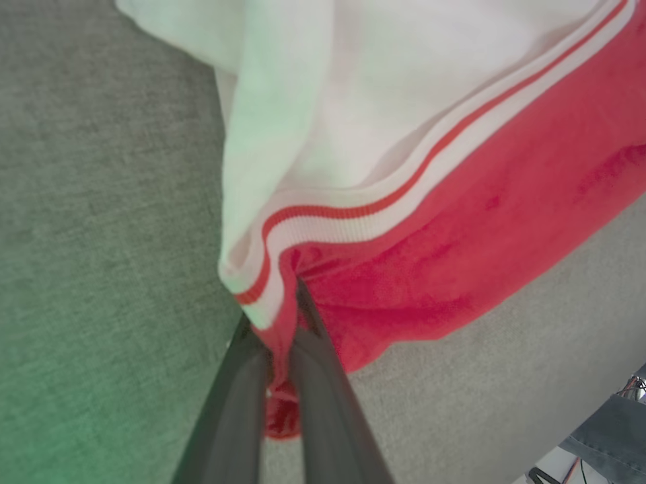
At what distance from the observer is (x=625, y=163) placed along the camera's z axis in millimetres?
171

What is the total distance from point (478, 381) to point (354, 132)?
0.125 m

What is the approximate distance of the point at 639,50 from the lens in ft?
0.515

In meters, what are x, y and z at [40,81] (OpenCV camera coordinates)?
(-0.062, -0.035, 0.063)

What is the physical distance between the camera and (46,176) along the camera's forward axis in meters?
0.067

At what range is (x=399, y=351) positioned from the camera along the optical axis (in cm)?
12.5

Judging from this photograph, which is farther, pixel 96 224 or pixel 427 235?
pixel 427 235

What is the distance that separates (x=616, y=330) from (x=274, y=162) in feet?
0.795

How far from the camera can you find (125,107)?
7.1cm

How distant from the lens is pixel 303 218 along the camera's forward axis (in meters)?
0.096

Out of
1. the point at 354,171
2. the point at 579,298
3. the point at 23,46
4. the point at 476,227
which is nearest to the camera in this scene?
the point at 23,46

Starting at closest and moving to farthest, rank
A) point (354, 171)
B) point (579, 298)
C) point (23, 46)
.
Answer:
1. point (23, 46)
2. point (354, 171)
3. point (579, 298)

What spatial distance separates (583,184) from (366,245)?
121 millimetres

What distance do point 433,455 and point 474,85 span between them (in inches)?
6.12

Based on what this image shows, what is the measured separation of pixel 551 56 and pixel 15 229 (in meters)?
0.177

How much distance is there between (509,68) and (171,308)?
0.136m

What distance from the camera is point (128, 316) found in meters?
0.080

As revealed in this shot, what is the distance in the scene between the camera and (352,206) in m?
0.103

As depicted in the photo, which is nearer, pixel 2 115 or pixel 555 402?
pixel 2 115

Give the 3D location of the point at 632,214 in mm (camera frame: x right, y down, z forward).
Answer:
(164, -15, 186)

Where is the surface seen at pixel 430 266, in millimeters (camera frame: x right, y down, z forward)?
(38, 8, 123)

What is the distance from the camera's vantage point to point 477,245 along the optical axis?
12.8cm

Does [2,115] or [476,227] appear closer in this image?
[2,115]
